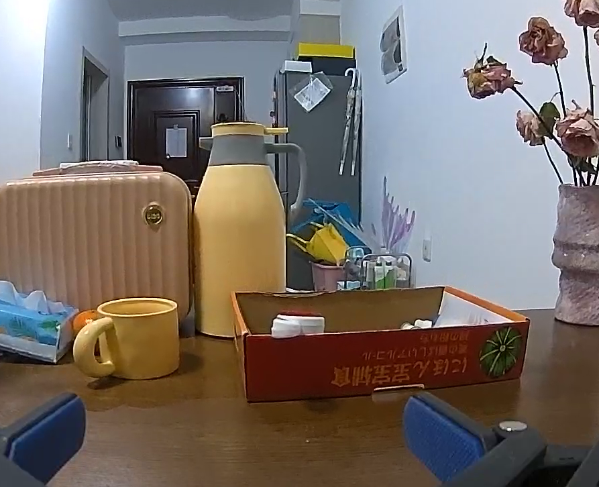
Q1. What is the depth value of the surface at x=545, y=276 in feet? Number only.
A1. 4.2

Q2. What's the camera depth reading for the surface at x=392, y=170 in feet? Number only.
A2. 8.8

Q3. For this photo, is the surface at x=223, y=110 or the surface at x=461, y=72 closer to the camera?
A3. surface at x=461, y=72

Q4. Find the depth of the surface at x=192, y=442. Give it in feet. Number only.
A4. 1.3

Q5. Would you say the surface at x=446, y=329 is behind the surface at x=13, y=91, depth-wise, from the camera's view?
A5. No

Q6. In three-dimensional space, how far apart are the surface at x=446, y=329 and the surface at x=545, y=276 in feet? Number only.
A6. 3.1

